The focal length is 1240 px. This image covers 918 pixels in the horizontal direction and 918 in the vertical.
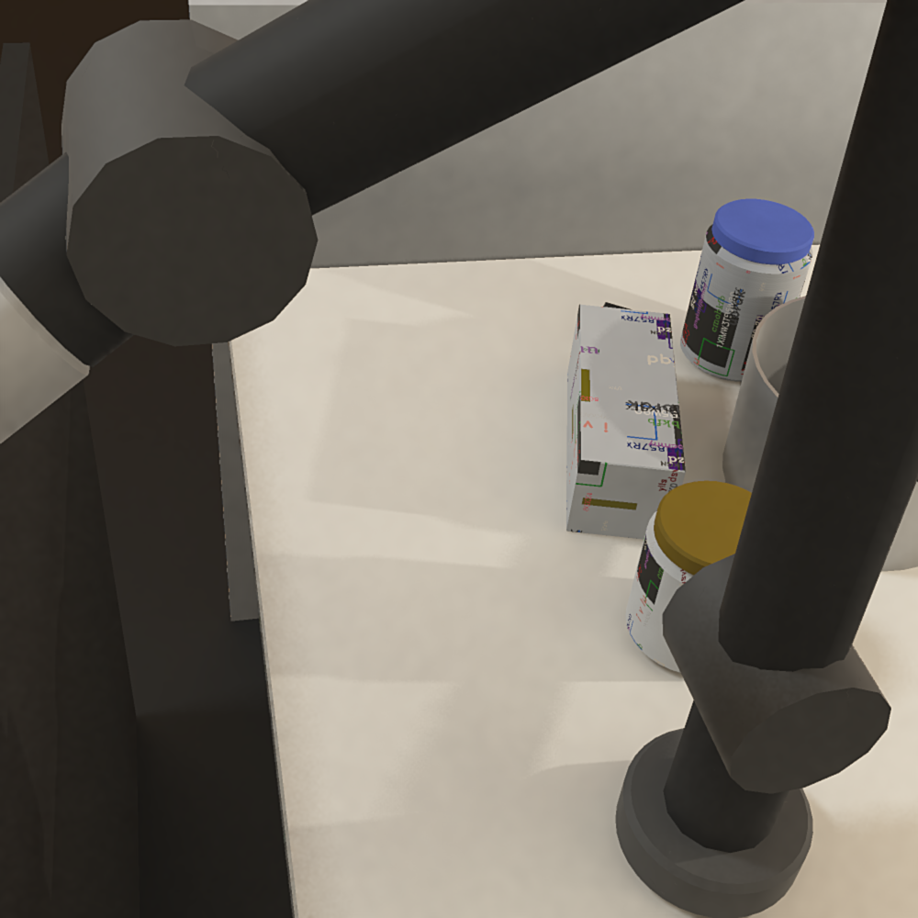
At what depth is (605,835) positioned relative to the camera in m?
0.737

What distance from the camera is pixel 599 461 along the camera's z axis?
0.879 meters

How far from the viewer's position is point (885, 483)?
506mm

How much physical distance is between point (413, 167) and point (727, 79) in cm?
34.0

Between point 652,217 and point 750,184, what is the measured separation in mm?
115

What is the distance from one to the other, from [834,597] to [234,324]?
0.291m

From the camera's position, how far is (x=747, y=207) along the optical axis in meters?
1.038

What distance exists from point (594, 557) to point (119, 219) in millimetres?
561

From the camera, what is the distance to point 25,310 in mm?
425

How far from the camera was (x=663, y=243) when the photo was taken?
1.416 m

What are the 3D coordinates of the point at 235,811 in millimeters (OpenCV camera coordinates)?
(-267, 421, 1480)

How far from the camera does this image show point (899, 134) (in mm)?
413

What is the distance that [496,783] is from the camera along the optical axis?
758 mm

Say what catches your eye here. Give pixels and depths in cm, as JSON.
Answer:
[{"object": "box", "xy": [621, 421], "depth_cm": 91.3}]

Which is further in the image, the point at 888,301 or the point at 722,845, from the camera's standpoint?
the point at 722,845

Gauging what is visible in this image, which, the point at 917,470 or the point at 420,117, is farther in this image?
the point at 917,470

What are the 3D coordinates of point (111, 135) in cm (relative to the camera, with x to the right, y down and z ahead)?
(-11.5, -10.7, 40.8)

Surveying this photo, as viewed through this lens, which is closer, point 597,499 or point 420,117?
point 420,117
